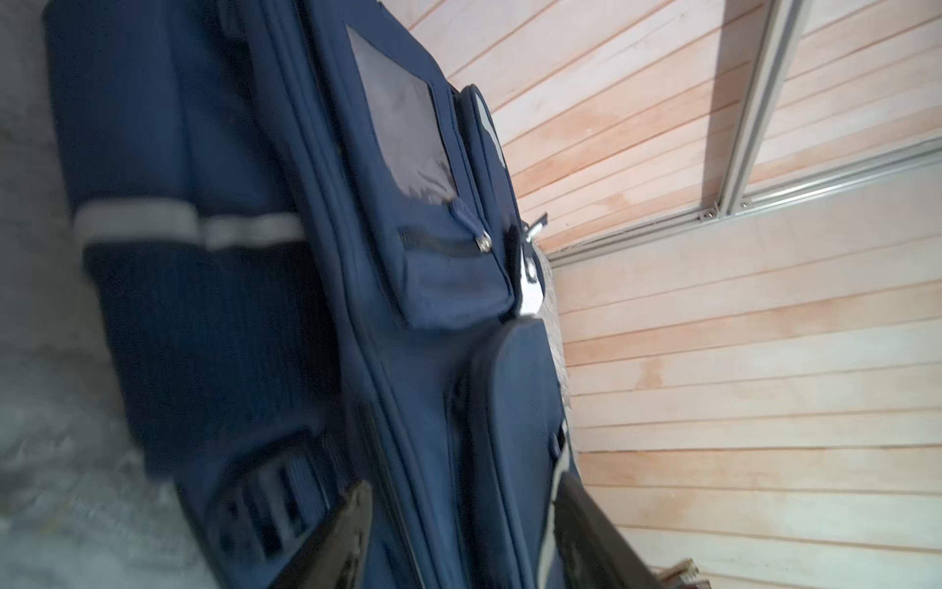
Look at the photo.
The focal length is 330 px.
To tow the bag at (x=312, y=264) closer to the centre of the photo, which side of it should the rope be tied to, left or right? right
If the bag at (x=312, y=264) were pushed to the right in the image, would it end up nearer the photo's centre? yes
